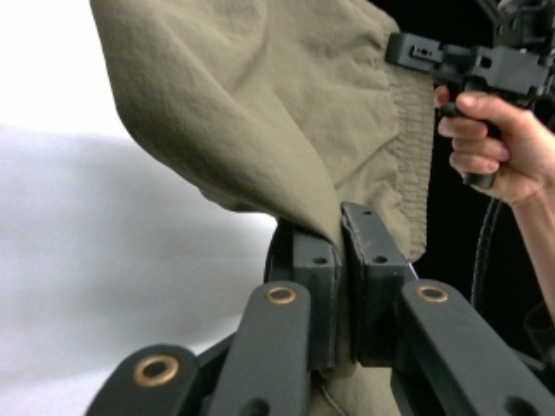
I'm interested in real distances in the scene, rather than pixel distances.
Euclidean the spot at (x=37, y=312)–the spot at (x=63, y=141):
13.7 cm
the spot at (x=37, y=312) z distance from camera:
23.3 cm
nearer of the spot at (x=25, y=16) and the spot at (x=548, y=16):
the spot at (x=548, y=16)
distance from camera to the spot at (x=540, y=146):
29.0 cm
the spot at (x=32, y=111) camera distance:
29.7 cm
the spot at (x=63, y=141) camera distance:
30.4 cm
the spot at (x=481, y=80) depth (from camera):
28.0 cm
